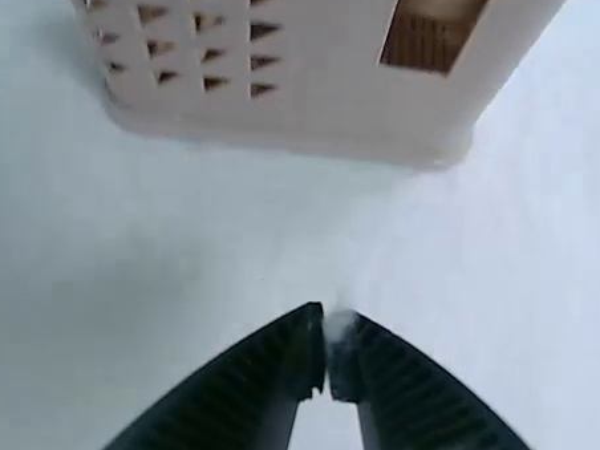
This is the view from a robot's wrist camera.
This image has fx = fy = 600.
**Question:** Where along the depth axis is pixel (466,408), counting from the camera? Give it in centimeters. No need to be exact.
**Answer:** 10 centimetres.

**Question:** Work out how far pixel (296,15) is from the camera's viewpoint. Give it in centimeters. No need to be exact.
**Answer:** 16 centimetres.

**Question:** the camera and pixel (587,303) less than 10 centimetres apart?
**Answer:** No.

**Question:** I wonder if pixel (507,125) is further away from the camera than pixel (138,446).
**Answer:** Yes.

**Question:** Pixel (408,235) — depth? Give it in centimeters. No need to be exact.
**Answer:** 22 centimetres.

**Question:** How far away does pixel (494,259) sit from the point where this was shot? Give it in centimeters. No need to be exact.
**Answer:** 22 centimetres.

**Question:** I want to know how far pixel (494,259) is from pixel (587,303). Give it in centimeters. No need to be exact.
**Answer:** 4 centimetres.

